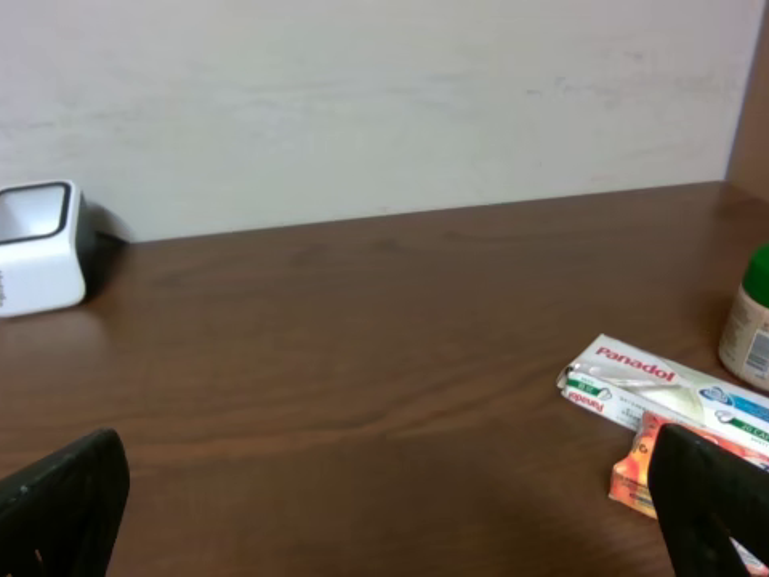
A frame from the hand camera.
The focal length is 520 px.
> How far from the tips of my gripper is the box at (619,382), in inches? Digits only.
10.8
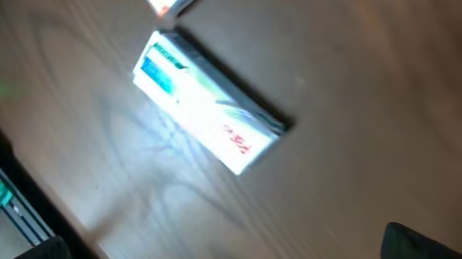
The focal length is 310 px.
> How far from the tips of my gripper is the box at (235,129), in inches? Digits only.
6.1
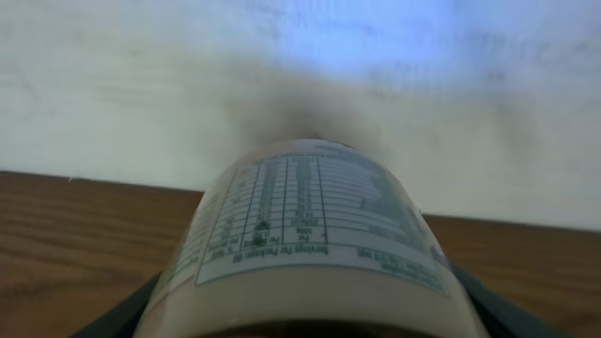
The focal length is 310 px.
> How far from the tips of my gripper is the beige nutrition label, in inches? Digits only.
1.5
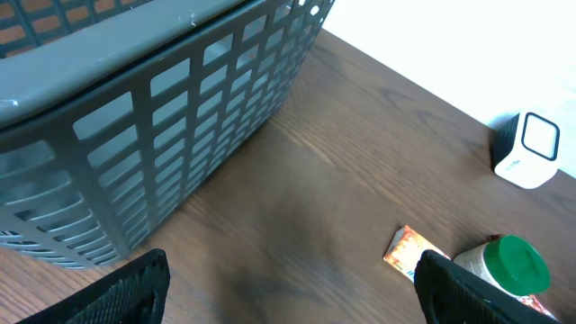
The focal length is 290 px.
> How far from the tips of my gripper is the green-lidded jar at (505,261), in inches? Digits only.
13.7
